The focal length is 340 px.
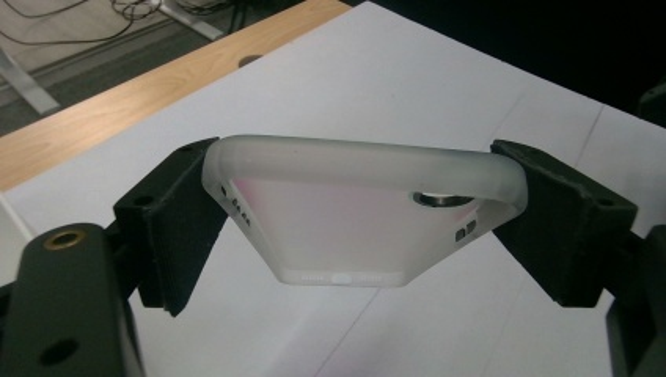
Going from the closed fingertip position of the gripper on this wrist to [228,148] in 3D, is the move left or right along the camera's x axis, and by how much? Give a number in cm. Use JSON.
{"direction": "left", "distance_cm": 2.9}

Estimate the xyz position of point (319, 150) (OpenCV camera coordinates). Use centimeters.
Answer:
(-0.3, -0.9, 7.7)

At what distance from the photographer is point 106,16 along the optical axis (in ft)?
5.688

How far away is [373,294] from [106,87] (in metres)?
1.576

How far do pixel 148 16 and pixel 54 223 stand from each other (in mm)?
1908

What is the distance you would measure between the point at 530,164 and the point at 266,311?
21.8 centimetres

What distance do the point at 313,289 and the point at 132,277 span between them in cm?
20.4

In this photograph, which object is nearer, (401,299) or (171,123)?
(401,299)

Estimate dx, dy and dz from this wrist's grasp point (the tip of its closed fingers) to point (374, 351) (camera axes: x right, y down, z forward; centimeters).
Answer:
(2.5, 12.1, 13.6)

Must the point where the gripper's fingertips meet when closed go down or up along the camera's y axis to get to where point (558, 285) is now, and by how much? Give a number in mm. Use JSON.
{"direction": "down", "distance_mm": 27}

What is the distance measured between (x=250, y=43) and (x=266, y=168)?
0.497 m

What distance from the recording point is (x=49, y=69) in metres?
1.435

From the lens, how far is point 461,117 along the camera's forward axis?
0.417 meters

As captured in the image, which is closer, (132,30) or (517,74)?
(517,74)

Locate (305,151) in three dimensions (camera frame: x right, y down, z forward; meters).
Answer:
(-0.006, -0.008, 0.077)

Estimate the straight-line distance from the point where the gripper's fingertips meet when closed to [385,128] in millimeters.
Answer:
295

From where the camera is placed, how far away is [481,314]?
0.267 m

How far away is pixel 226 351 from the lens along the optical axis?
0.234 meters

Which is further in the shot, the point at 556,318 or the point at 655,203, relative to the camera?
the point at 655,203

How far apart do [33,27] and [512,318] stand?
223.5cm

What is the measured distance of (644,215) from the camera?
34.7cm

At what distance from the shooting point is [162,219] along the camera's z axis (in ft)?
0.236

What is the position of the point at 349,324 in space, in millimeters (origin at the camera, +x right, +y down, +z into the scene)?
(12, 101, 253)

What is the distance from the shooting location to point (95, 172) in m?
0.317

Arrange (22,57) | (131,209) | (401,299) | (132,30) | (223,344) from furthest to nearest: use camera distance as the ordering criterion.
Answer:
1. (132,30)
2. (22,57)
3. (401,299)
4. (223,344)
5. (131,209)

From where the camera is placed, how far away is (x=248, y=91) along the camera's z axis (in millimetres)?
409

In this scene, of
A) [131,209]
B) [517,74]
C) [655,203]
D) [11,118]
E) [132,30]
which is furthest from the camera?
[132,30]
